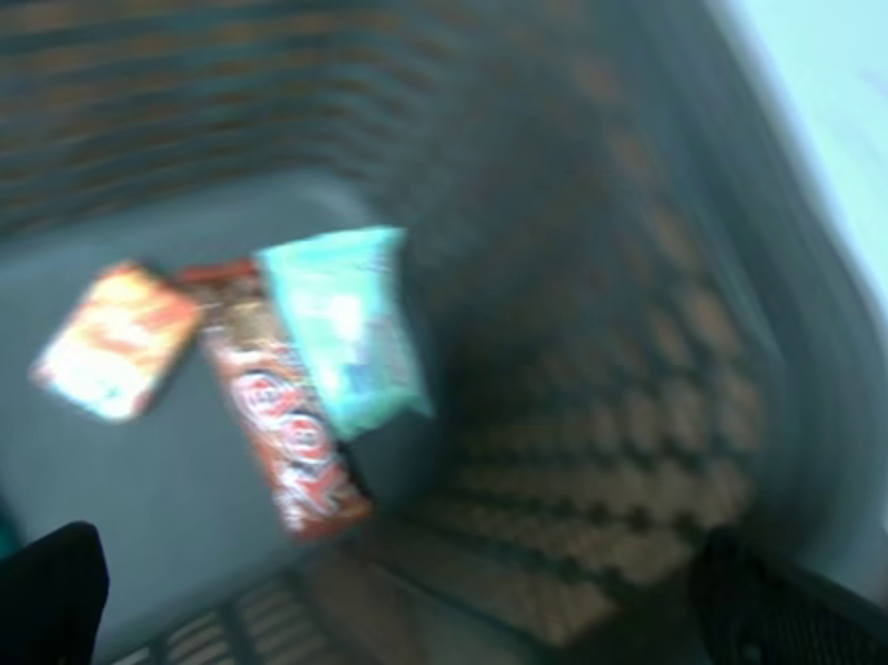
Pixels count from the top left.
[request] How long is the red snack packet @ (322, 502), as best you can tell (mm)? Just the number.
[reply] 175
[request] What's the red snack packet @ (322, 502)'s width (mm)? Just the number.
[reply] 44
